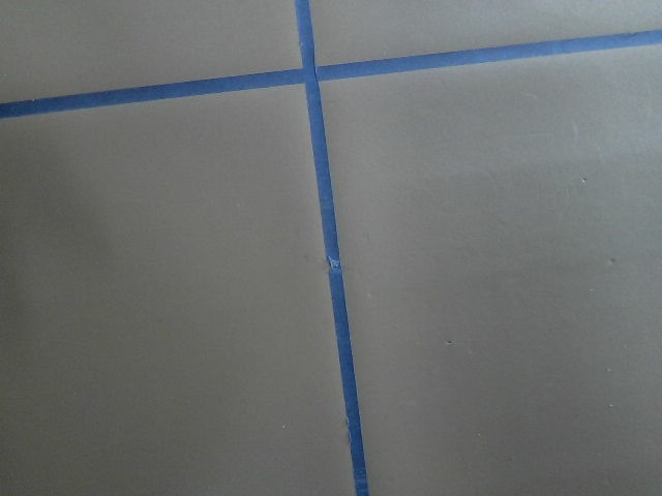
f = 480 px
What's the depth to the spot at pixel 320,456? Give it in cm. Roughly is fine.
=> 36 centimetres
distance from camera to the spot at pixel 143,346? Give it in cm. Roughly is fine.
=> 35 centimetres
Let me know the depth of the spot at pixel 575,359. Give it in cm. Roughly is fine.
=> 36 centimetres
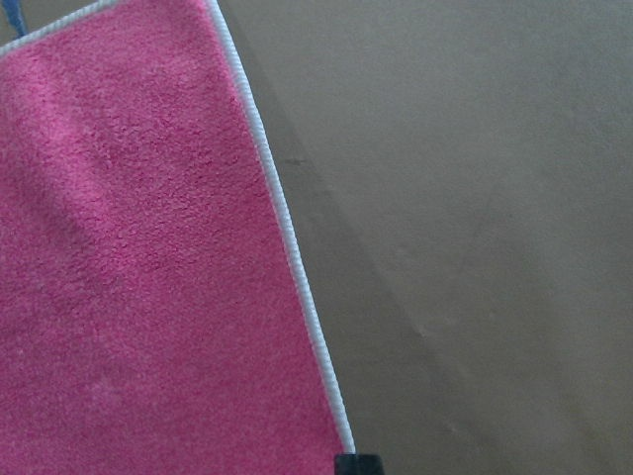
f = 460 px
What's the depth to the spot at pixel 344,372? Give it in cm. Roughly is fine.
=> 20 centimetres
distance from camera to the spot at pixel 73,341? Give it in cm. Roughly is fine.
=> 21 centimetres
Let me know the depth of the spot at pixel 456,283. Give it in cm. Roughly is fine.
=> 19 centimetres
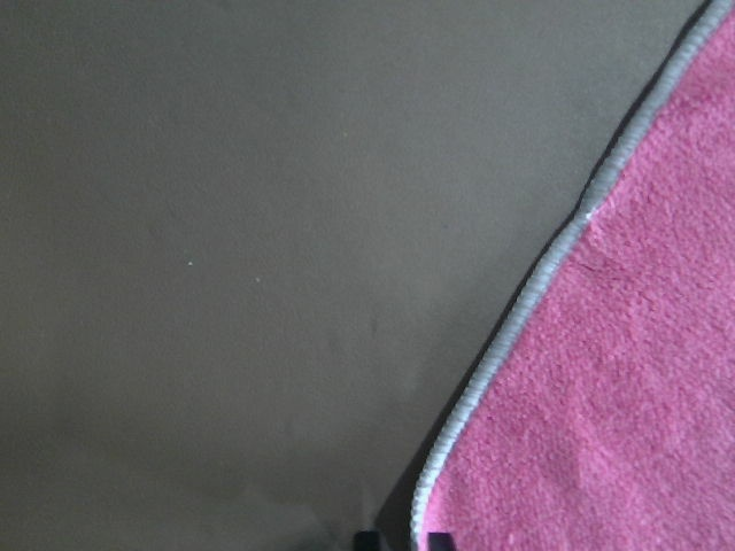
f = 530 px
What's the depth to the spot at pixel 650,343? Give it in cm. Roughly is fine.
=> 17 centimetres
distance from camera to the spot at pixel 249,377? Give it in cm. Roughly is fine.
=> 16 centimetres
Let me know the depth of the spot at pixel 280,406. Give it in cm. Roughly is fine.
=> 16 centimetres
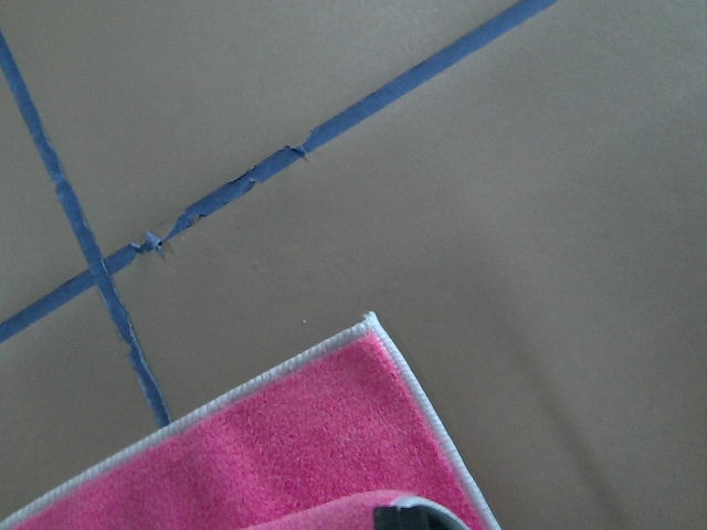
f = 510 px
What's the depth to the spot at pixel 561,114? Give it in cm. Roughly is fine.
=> 25 centimetres
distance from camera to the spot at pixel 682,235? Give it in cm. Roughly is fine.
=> 23 centimetres
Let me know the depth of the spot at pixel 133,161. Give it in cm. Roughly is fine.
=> 29 centimetres
